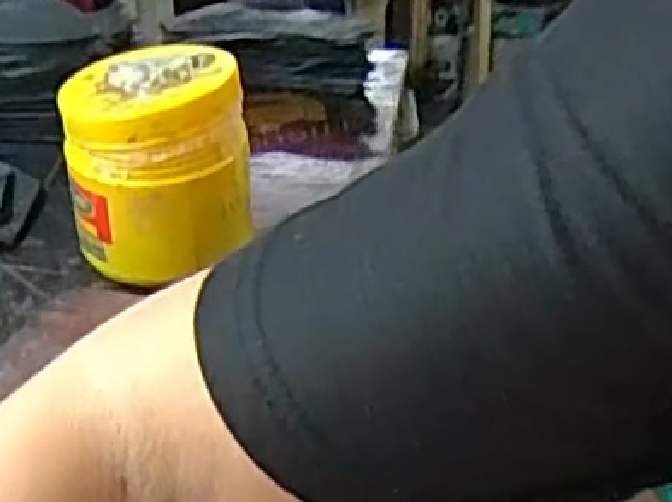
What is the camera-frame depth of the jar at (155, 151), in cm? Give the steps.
Opposite edges: (153, 46), (153, 288)
Actual size across the view ≈ 12.7 cm
Size in the image = 288 - 46 = 242 px
Focal length ≈ 1090 px
Depth = focal length × actual size / size in the image = 1090 × 12.7 / 242 = 57.2 cm
